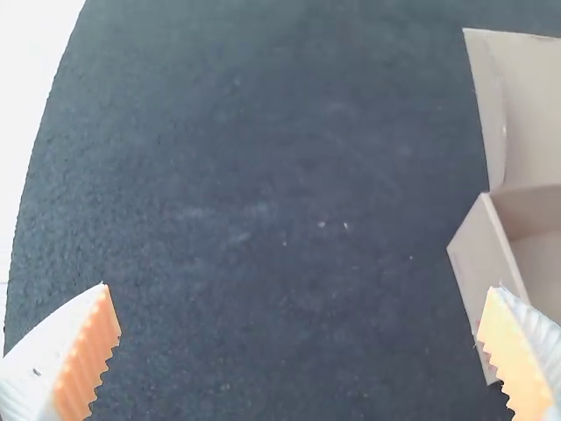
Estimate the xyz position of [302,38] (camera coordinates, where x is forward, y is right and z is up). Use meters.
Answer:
(0.532, 0.001, 0.212)

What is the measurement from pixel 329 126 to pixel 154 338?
0.255 metres

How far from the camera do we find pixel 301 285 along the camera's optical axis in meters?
0.377

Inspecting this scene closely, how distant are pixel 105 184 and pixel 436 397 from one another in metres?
0.339

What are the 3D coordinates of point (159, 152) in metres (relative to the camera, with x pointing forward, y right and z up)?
(0.434, -0.134, 0.063)

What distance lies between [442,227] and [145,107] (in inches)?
12.35

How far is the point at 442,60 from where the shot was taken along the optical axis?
0.533 meters

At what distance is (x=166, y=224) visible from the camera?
395 mm

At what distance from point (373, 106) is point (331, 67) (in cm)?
7.1

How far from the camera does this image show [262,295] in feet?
1.214

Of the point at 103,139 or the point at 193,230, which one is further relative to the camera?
the point at 103,139

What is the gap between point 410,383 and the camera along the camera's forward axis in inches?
13.37

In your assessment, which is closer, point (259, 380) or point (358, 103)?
point (259, 380)

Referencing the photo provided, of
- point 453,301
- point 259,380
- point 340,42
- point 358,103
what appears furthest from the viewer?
point 340,42

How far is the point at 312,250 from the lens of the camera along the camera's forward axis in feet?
1.288

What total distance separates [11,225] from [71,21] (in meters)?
0.332

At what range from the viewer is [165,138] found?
443 millimetres

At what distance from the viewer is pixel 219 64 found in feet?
1.644

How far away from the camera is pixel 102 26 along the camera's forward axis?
0.538 meters

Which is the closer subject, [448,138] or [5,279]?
[5,279]

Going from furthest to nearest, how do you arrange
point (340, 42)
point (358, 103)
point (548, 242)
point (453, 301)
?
point (340, 42) → point (358, 103) → point (548, 242) → point (453, 301)

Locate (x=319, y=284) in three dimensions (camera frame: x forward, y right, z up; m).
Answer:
(0.378, 0.013, -0.051)

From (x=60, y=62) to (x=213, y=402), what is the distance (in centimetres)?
44.1
